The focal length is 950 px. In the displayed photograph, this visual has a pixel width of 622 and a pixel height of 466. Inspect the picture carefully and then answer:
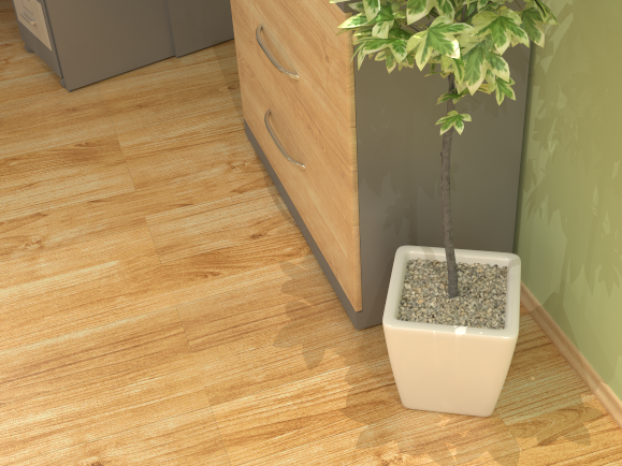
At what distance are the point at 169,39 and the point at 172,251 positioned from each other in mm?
1317

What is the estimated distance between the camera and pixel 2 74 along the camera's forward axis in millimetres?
3940

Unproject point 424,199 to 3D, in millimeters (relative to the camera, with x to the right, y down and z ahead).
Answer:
(287, -85, 2403)

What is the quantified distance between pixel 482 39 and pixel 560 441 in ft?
3.42

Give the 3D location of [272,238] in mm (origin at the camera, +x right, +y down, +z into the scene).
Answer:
(-120, 18, 2947)

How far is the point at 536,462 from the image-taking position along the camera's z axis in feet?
7.27

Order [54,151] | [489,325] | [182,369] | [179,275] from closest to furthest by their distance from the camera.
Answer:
[489,325] → [182,369] → [179,275] → [54,151]

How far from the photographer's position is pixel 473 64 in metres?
1.71

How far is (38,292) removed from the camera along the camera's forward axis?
2805 mm

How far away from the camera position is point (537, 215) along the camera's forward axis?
2.46 metres

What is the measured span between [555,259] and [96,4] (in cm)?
212

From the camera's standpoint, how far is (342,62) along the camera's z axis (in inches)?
83.7

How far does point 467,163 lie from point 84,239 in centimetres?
128

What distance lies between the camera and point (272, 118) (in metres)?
2.95

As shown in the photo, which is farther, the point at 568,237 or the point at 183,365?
the point at 183,365

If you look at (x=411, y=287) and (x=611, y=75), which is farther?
(x=411, y=287)

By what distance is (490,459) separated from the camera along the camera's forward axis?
2.23 metres

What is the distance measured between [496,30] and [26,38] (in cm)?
283

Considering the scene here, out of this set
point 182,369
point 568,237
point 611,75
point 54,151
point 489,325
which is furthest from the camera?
point 54,151

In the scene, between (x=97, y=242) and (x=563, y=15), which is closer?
(x=563, y=15)

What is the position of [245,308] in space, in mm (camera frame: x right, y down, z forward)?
(-186, 214, 2696)

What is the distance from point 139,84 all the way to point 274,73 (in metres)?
1.18

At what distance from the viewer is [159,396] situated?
8.02ft
